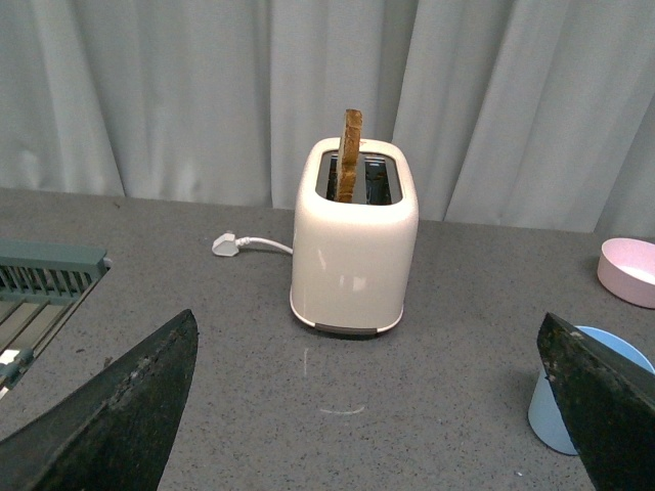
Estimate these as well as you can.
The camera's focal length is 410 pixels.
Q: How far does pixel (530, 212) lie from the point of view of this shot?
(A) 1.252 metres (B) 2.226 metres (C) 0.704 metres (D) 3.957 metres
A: C
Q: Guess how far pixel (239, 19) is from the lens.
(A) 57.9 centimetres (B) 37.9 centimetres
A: A
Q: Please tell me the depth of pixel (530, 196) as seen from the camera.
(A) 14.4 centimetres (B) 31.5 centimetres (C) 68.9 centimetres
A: C
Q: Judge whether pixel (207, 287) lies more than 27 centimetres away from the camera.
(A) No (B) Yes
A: B
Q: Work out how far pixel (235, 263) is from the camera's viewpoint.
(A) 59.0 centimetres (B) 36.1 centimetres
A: A
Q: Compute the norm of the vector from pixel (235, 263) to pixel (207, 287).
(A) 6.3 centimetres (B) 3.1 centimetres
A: A
